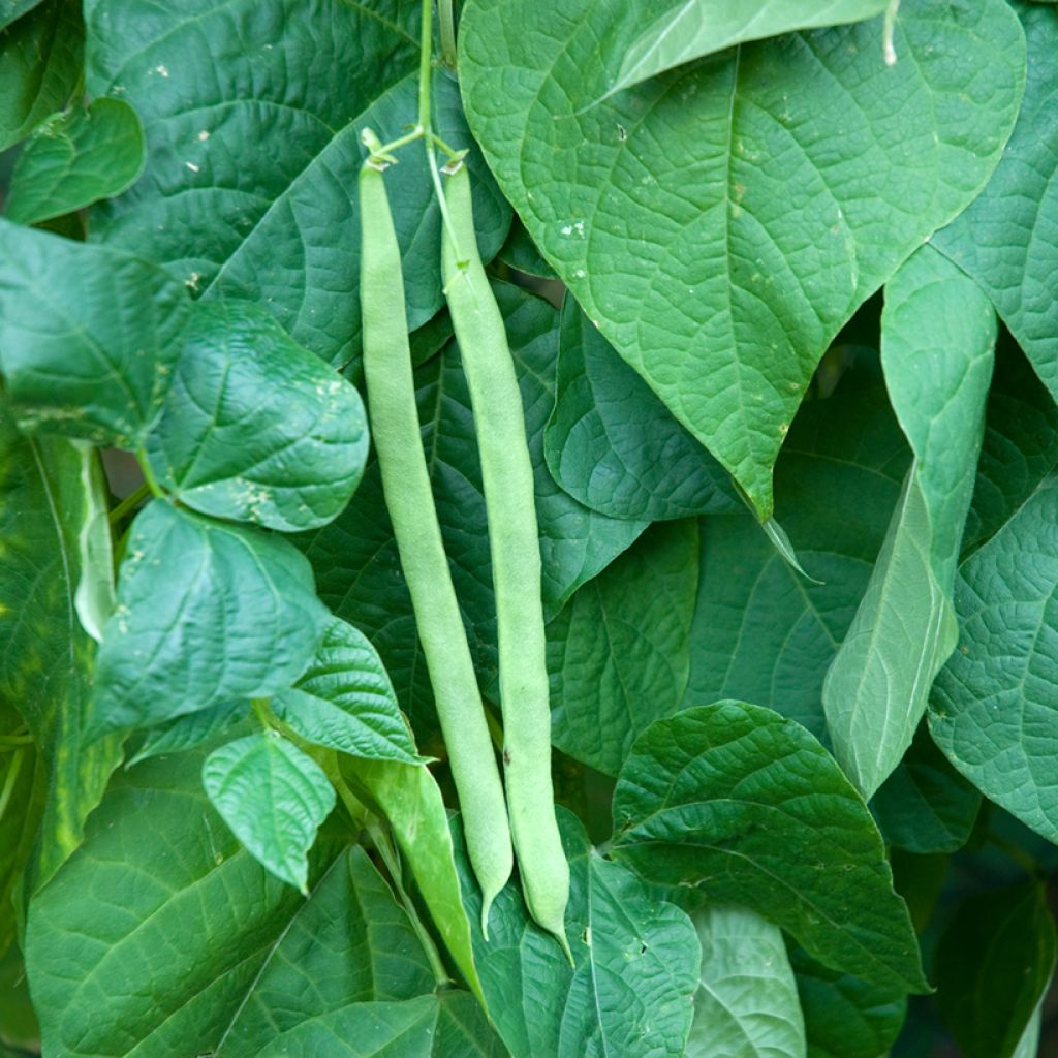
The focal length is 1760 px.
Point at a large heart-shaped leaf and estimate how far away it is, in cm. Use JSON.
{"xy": [765, 835], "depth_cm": 40.7}
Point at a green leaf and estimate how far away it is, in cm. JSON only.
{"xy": [921, 521], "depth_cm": 37.7}
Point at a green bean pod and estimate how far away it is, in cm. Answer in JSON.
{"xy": [512, 565], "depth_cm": 36.9}
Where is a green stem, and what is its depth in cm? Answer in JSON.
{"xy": [405, 899], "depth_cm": 40.1}
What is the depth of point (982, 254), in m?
0.367
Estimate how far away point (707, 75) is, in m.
0.363
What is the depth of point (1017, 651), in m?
0.408
